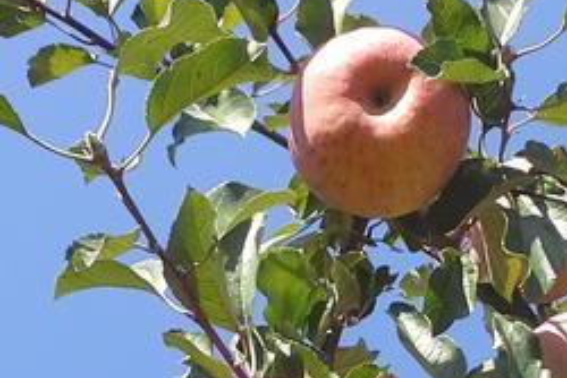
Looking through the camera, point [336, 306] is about 1.170 m away.
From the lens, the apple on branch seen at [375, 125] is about 1.140 m away.
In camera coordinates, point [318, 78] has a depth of 1.166 m.
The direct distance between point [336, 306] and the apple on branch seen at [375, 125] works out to 0.093 m.
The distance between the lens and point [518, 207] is 1.210 m.
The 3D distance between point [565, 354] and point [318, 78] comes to 0.192 m.
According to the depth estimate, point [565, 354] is 1.226 m from the camera.
